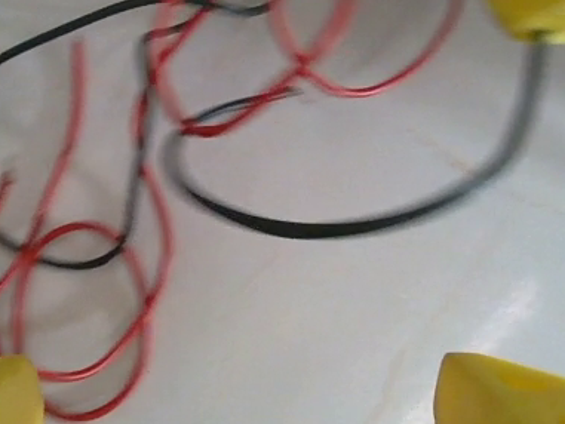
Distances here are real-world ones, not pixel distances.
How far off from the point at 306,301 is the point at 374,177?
2.21 inches

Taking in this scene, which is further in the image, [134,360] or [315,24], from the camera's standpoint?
[315,24]

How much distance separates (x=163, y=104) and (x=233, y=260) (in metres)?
0.067

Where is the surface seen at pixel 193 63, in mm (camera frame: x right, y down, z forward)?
(-36, -61, 231)

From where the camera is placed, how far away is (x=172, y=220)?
0.222 metres

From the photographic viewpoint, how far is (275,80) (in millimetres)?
235

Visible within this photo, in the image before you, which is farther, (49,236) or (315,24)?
(315,24)

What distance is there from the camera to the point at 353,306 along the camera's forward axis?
22.8cm

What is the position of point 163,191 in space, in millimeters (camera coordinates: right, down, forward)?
(-46, -8, 223)

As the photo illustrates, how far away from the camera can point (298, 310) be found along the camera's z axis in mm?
225

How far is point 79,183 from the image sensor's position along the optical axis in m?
0.218

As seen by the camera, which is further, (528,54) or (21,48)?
(528,54)

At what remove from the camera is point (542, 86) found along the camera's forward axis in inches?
9.94

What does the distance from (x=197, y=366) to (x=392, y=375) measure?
0.073 metres

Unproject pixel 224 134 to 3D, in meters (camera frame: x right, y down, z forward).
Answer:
(-0.023, -0.031, 0.229)

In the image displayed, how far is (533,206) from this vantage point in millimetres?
244

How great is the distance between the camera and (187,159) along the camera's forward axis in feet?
0.741

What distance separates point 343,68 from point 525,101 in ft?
0.256

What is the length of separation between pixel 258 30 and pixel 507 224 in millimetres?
127

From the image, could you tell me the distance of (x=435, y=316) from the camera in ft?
0.763

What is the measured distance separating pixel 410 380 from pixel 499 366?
0.480 feet
